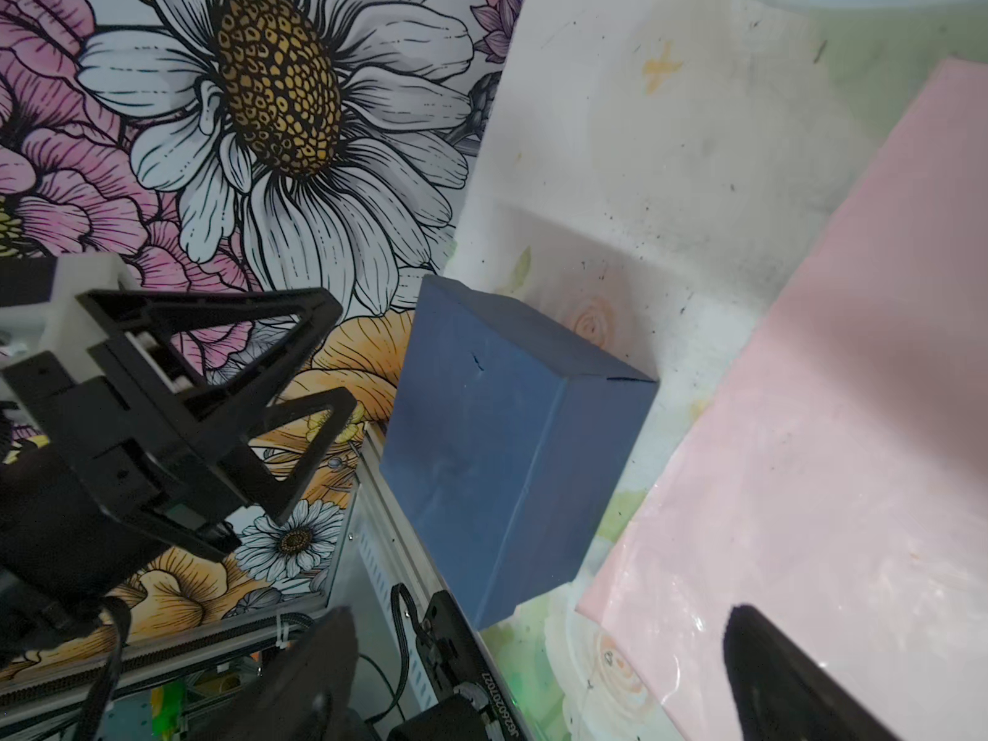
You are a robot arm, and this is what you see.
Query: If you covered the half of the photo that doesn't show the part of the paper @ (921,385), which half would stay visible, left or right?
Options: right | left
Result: right
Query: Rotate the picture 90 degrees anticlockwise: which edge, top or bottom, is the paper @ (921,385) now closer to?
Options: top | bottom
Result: top
